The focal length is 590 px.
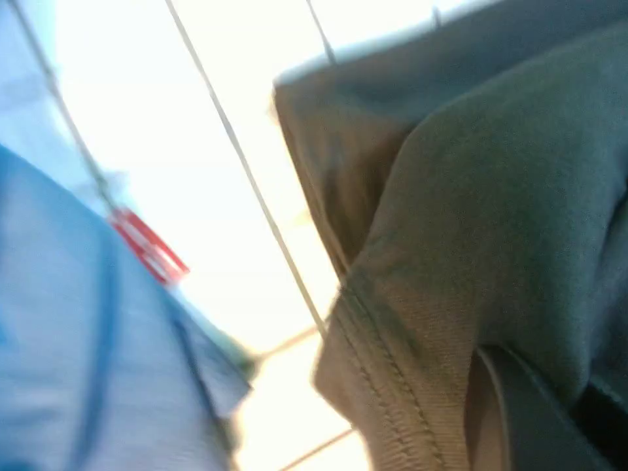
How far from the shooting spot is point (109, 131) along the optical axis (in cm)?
19.3

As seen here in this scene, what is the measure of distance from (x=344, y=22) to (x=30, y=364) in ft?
0.514

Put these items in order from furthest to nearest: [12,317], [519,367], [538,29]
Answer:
[538,29]
[12,317]
[519,367]

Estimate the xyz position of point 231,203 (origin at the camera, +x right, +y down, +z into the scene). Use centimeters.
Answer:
(-2.8, -1.1, 20.3)

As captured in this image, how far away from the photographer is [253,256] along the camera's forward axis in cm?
20.3

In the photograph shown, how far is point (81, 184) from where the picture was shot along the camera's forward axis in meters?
0.189

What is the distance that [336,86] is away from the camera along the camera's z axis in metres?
0.214

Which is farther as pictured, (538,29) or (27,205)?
(538,29)

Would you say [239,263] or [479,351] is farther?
[239,263]

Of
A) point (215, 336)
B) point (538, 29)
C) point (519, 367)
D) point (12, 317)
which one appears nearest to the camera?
point (519, 367)

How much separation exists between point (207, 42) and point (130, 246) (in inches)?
2.97

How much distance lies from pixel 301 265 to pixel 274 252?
0.035 feet

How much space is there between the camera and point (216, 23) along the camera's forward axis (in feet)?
0.679

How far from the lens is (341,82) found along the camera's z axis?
0.215 metres

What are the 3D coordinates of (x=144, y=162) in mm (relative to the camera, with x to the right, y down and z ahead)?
(-56, -24, 196)

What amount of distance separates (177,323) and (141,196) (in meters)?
0.044

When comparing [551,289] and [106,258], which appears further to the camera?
[106,258]

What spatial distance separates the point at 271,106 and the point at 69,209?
7.7 centimetres

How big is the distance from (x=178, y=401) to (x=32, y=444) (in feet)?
0.138

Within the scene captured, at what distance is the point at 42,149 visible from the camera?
187mm

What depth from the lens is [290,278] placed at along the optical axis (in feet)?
0.678

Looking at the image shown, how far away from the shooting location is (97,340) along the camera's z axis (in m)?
0.171

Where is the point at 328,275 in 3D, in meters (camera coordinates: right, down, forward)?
(0.005, 0.014, 0.211)
